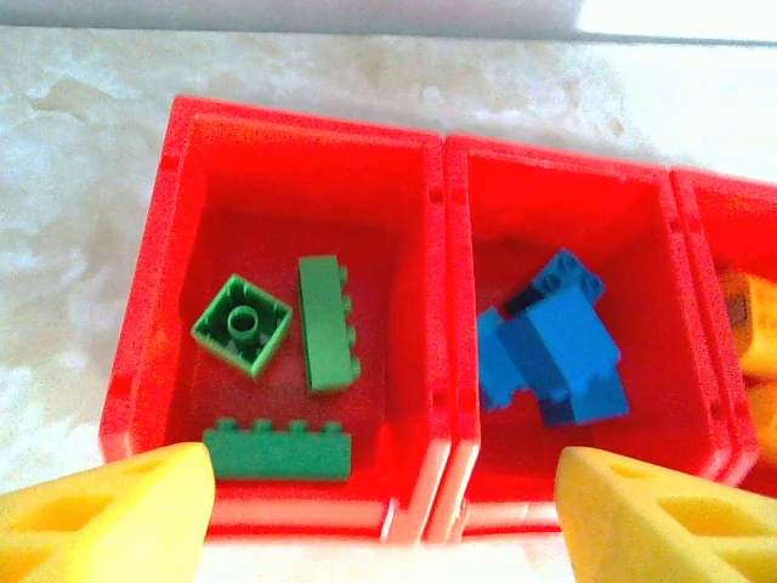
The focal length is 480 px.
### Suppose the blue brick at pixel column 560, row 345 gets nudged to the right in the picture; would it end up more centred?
no

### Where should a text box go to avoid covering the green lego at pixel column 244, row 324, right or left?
right

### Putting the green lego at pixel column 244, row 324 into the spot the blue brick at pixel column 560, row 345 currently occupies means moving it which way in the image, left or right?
right

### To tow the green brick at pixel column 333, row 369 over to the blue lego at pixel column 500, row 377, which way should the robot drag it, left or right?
right

